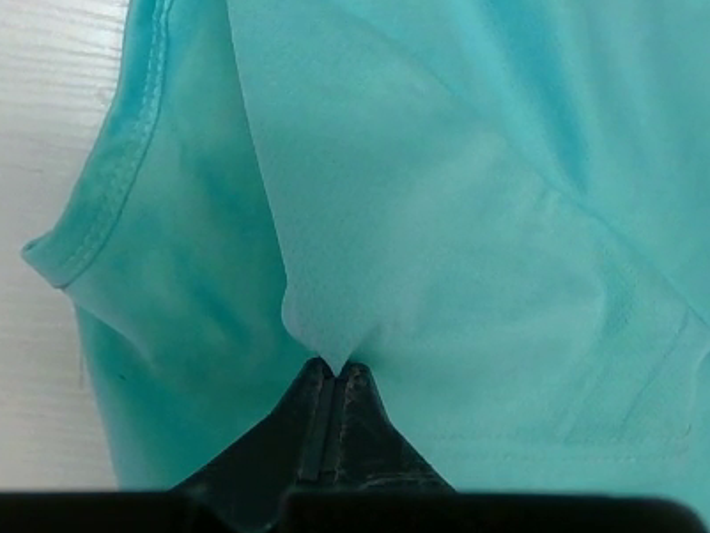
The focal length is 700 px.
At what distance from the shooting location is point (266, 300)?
0.733ft

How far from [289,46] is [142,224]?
0.069 m

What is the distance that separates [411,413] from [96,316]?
104 millimetres

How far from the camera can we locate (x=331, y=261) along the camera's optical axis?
0.200 meters

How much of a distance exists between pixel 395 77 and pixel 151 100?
73 millimetres

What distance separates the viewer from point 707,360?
0.247 m

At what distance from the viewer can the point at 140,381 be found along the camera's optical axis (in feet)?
0.729

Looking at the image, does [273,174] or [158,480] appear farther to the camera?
[158,480]

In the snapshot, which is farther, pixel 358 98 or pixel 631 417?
pixel 631 417

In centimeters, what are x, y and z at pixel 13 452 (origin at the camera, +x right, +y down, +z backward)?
(-11.4, 6.2, -22.8)

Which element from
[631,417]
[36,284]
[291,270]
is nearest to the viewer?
[291,270]

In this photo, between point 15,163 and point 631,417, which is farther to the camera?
point 631,417

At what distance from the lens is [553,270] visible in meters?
0.226

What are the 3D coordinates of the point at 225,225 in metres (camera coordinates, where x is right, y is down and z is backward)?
(-0.040, -0.013, -0.219)

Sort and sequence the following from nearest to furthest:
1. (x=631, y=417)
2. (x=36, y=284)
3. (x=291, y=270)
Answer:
1. (x=291, y=270)
2. (x=36, y=284)
3. (x=631, y=417)

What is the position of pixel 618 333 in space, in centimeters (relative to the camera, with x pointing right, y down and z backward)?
(9.0, 2.3, -23.6)

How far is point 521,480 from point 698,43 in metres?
0.160

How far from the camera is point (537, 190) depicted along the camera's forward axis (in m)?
0.227

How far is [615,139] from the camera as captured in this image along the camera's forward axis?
22.9 cm

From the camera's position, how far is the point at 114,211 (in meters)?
0.211

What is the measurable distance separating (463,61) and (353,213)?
0.060 m

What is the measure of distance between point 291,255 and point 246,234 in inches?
1.14

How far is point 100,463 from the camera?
23.3 centimetres
